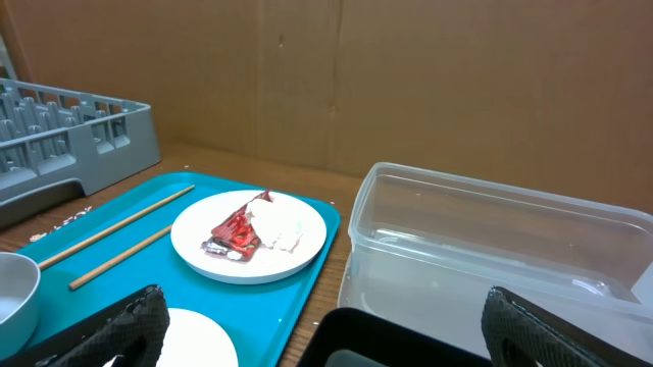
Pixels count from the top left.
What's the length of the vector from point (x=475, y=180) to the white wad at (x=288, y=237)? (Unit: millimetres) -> 241
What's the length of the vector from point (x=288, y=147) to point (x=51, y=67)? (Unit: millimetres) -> 590
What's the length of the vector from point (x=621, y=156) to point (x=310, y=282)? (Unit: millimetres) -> 513
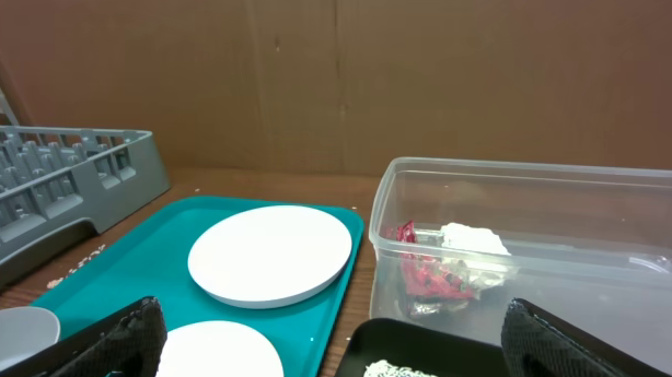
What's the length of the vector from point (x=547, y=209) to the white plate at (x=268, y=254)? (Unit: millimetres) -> 324
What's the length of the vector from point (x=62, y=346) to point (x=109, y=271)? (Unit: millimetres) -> 415
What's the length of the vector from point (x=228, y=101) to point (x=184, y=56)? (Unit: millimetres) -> 108
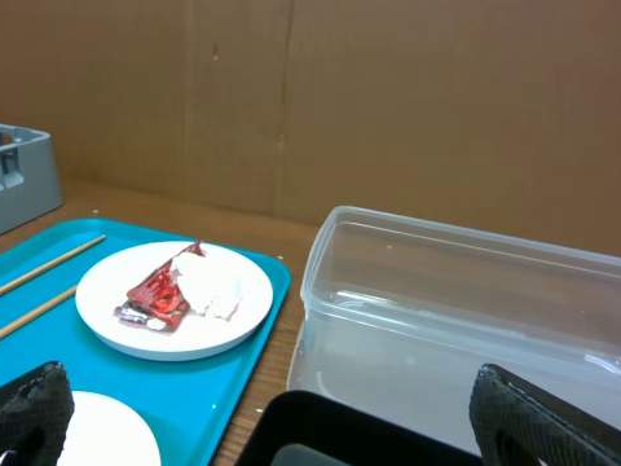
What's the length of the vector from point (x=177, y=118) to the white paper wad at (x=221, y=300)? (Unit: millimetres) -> 329
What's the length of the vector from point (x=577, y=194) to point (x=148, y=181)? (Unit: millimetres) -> 609
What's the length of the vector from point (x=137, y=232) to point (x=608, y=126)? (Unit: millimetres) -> 574
